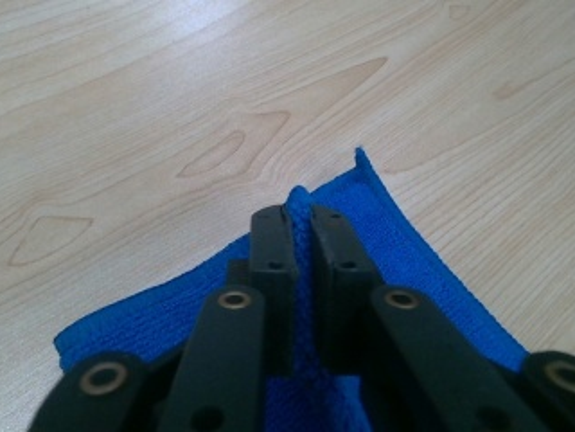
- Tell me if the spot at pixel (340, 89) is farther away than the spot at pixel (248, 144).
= yes
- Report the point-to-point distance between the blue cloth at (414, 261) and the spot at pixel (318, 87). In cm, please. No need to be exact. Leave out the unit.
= 10
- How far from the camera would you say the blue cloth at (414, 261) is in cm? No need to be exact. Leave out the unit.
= 16
